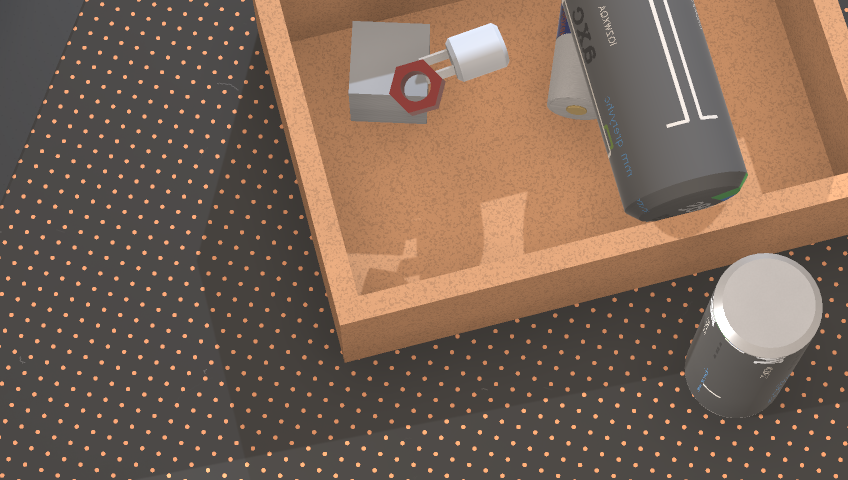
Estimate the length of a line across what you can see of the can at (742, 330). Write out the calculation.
Actual size ≈ 5.1 cm
Opposite edges: (705, 312), (799, 359)
Size in pixels = √((799 - 705)² + (359 - 312)²) = 105 px
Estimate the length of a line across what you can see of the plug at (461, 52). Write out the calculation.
Actual size ≈ 2.5 cm
Opposite edges: (455, 35), (471, 78)
Size in pixels = √((471 - 455)² + (78 - 35)²) = 46 px
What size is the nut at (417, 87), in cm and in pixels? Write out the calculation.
Actual size ≈ 3.2 cm
Opposite edges: (397, 67), (438, 108)
Size in pixels = √((438 - 397)² + (108 - 67)²) = 58 px
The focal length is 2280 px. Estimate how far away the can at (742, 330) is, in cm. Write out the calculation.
Distance = focal length × actual size / size in pixels = 2280 × 5.1 / 105 = 110.7 cm
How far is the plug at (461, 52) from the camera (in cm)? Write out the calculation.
Distance = focal length × actual size / size in pixels = 2280 × 2.5 / 46 = 123.9 cm
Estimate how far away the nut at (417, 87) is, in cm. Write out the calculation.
Distance = focal length × actual size / size in pixels = 2280 × 3.2 / 58 = 125.8 cm
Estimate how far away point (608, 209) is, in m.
1.255
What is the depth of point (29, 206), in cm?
125.8
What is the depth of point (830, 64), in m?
1.213
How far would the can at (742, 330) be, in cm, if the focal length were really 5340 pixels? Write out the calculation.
Distance = focal length × actual size / size in pixels = 5340 × 5.1 / 105 = 259.4 cm
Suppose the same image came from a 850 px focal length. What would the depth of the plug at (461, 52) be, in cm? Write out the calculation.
Distance = focal length × actual size / size in pixels = 850 × 2.5 / 46 = 46.2 cm
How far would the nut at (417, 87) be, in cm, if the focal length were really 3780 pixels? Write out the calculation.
Distance = focal length × actual size / size in pixels = 3780 × 3.2 / 58 = 208.6 cm
